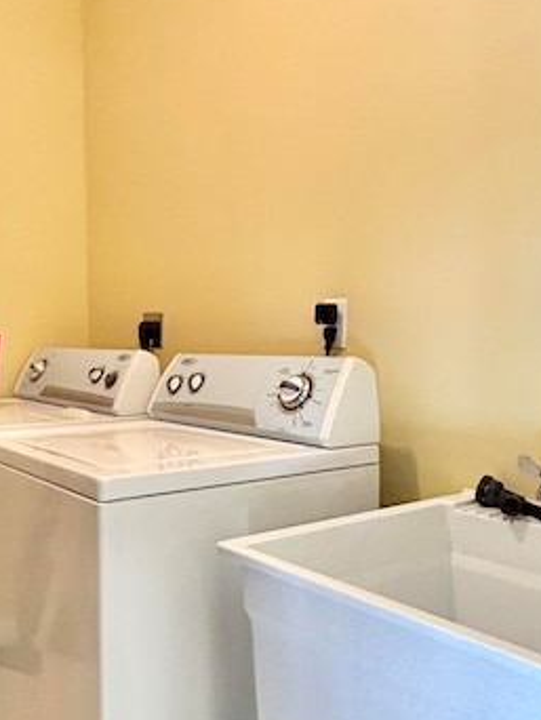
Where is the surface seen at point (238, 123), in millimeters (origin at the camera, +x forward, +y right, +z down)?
(1992, -108, -649)

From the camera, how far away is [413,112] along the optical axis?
1575 millimetres

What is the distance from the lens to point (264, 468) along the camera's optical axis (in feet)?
4.17

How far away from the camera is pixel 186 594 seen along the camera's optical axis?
3.77 feet

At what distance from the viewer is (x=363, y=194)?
168 centimetres

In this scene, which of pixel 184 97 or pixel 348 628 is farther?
pixel 184 97

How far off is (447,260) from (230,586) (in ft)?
2.60

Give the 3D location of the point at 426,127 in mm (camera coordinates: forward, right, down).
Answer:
(1552, 304, -476)

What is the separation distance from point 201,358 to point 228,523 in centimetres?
67

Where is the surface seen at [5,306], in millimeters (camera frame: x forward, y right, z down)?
(2442, -979, -189)

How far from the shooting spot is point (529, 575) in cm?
122

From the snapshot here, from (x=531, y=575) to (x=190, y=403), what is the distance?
86 centimetres

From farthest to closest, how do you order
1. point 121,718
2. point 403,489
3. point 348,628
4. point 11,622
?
point 403,489 → point 11,622 → point 121,718 → point 348,628

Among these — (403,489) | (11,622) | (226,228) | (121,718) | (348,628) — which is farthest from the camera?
(226,228)

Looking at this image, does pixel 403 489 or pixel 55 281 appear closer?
pixel 403 489

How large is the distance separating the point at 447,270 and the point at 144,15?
1.48 metres

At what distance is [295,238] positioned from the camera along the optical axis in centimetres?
184

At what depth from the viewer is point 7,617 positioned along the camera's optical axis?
1.35 m

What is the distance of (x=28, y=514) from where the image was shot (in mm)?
1257

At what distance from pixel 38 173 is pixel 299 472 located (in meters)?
1.76

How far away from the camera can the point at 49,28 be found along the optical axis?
8.40 feet

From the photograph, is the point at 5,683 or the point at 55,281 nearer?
the point at 5,683

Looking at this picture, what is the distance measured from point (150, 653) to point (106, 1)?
2290mm
